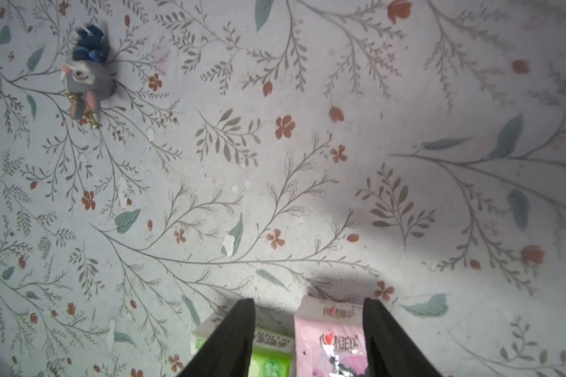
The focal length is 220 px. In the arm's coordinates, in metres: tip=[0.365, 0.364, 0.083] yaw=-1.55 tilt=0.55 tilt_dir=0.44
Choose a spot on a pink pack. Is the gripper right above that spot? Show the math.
Pink pack: pixel (331, 348)
Where the gripper would land: (330, 268)
Gap right in the picture ≈ 0.004 m
Gap up in the picture ≈ -0.034 m
Picture right, in the arm's axes = (cos(yaw), sin(yaw)) = (cos(-1.55), sin(-1.55)) = (0.021, -1.000)
Picture up, in the arm's axes = (-sin(yaw), cos(yaw)) = (1.000, 0.021)
Move = gap right · picture right + gap up · picture up = 0.004 · (0.021, -1.000) + (-0.034) · (1.000, 0.021) = (-0.034, -0.005) m
Target = tip + move = (0.365, 0.364) + (-0.034, -0.005) = (0.331, 0.359) m
Distance to move = √((-0.034)² + (-0.005)²) = 0.034 m
Lined up (within 0.02 m)? 0.034 ≥ 0.02, so no
